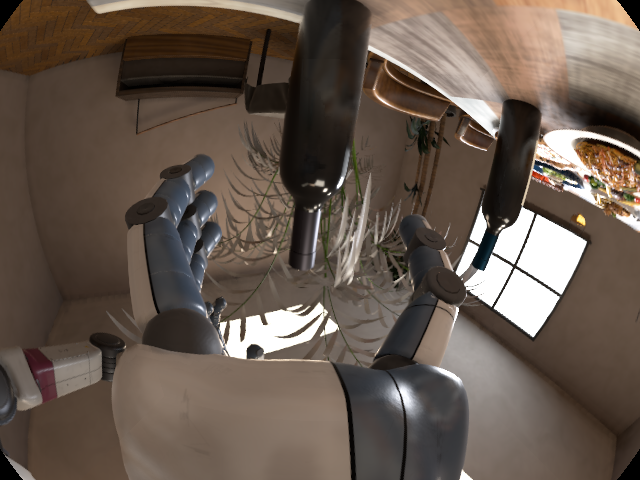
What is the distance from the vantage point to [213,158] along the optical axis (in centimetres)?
209.8

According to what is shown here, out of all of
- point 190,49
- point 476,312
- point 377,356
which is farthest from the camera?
point 476,312

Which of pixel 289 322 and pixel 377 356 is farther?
pixel 289 322

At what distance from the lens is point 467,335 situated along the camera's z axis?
2.34 metres

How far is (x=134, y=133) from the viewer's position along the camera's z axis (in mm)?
1535

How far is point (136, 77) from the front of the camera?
110.0cm

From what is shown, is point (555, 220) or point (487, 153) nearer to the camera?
point (555, 220)

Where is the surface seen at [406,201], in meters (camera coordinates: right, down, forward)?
(1.414, -0.630, 3.551)

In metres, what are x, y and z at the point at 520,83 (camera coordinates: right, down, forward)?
(0.268, -0.209, 0.171)

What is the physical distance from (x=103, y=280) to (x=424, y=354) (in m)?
3.21

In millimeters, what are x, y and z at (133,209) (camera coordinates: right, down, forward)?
(-66, -11, 63)

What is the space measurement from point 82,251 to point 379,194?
4.19 m

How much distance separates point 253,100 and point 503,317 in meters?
3.59

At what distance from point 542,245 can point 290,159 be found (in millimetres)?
3025

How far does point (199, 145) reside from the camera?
1.96m

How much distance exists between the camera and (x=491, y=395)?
1.50 metres

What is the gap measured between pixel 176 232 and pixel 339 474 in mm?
75

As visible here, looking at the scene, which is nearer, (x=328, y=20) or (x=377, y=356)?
(x=377, y=356)

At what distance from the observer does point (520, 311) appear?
6.604ft

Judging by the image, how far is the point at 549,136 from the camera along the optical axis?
20.0 centimetres

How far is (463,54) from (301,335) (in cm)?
234.9

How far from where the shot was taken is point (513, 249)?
2.11 meters

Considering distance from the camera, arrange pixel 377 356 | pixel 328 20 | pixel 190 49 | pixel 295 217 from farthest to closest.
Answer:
1. pixel 190 49
2. pixel 295 217
3. pixel 328 20
4. pixel 377 356
